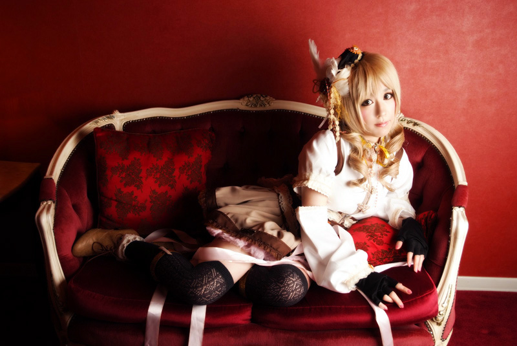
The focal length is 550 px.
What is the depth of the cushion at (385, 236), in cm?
195.0
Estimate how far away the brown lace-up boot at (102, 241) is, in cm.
195.0
